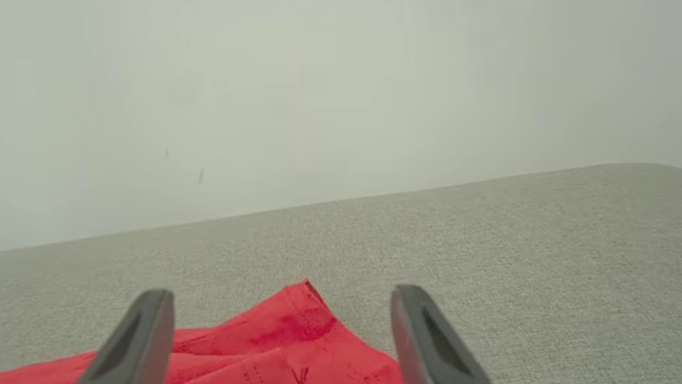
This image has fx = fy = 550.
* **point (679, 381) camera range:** 25 cm
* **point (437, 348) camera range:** 9 cm
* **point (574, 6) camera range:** 64 cm
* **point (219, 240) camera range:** 45 cm
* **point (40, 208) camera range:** 68 cm
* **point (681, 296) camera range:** 31 cm
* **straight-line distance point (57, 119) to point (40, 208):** 12 cm
